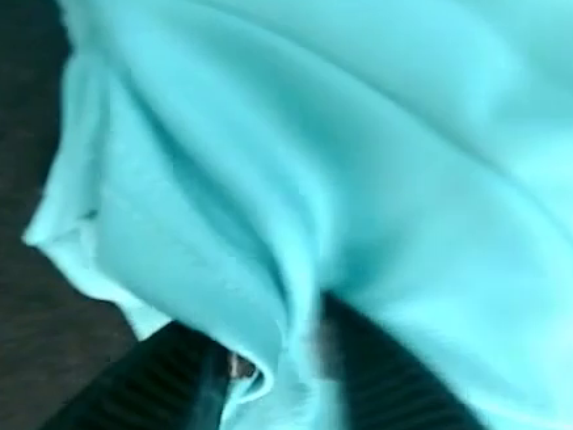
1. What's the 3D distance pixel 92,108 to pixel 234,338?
The distance from pixel 92,108 to pixel 234,338 is 2.0 inches.
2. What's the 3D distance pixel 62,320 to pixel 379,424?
The distance from pixel 62,320 to pixel 379,424 is 2.8 inches.
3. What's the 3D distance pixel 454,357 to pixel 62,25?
The distance from pixel 454,357 to pixel 62,25 is 3.9 inches.
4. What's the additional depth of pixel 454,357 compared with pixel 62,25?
The front-to-back separation from pixel 62,25 back to pixel 454,357 is 1.1 inches.
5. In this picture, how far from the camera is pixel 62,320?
From the viewpoint of this photo, pixel 62,320 is 4.9 inches away.
